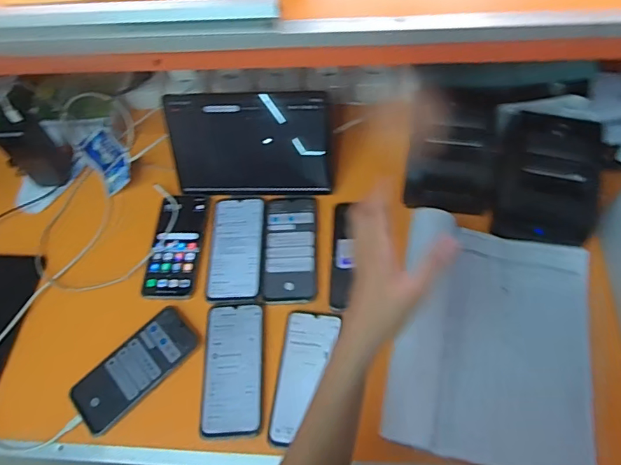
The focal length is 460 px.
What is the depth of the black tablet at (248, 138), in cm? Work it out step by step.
Edges: (170, 143), (335, 143)
Actual size across the view ≈ 25.4 cm
Size in the image = 335 - 170 = 165 px
Depth = focal length · actual size / size in the image = 460 · 25.4 / 165 = 70.8 cm
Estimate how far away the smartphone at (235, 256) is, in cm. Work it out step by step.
Edges: (240, 199), (231, 302)
Actual size across the view ≈ 15.7 cm
Size in the image = √((240 - 231)² + (302 - 199)²) = 103 px
Depth = focal length · actual size / size in the image = 460 · 15.7 / 103 = 70.1 cm
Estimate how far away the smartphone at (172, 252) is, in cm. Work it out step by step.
Edges: (185, 196), (166, 298)
Actual size across the view ≈ 15.9 cm
Size in the image = √((185 - 166)² + (298 - 196)²) = 104 px
Depth = focal length · actual size / size in the image = 460 · 15.9 / 104 = 70.3 cm
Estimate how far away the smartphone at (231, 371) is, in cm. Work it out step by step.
Edges: (233, 306), (231, 437)
Actual size across the view ≈ 17.6 cm
Size in the image = √((233 - 231)² + (437 - 306)²) = 131 px
Depth = focal length · actual size / size in the image = 460 · 17.6 / 131 = 61.8 cm
